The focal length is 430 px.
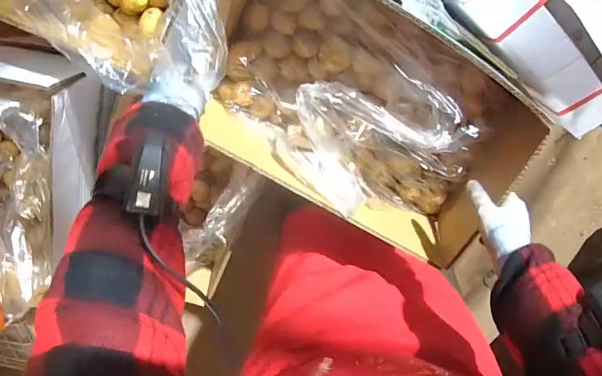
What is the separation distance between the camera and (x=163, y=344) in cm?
28.0

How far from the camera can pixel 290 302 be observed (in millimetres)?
566

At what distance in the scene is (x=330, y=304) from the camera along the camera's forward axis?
55.6cm

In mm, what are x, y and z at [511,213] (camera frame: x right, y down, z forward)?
(248, 28, 458)

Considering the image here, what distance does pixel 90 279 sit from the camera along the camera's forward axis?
28.8 cm

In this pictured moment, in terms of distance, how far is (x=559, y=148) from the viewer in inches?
47.49

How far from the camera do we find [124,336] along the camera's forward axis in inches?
10.11

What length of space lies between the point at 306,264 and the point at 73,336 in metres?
0.42

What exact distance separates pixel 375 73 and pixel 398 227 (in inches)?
8.25

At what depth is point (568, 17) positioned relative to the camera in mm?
653

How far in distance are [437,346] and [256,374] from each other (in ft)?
0.77

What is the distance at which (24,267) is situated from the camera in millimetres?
595

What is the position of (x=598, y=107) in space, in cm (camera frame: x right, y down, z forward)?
(64.2, -17.5, 74.5)

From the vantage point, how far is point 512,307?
37.2 cm

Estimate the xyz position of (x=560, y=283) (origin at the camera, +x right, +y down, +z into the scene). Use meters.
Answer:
(0.253, 0.090, 0.351)
